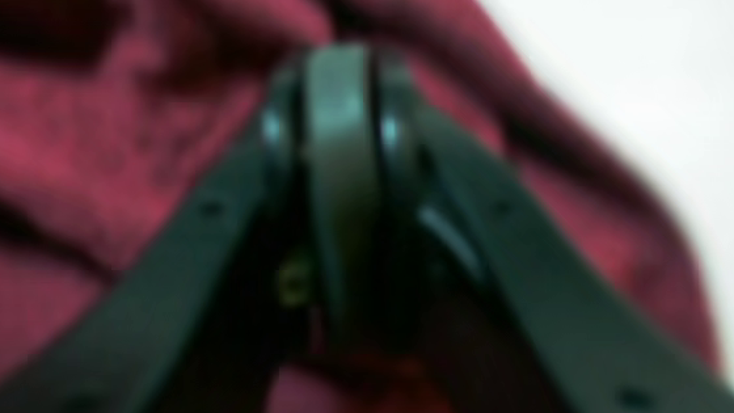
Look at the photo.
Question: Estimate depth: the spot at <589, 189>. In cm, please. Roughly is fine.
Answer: 13 cm

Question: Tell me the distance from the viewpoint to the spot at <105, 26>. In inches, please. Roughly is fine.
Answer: 5 in

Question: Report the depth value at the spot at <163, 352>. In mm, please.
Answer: 63 mm

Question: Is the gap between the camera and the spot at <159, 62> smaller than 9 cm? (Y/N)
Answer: N

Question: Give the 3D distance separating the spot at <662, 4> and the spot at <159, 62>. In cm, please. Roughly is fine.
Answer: 10 cm

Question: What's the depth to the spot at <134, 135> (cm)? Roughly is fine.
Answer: 12 cm

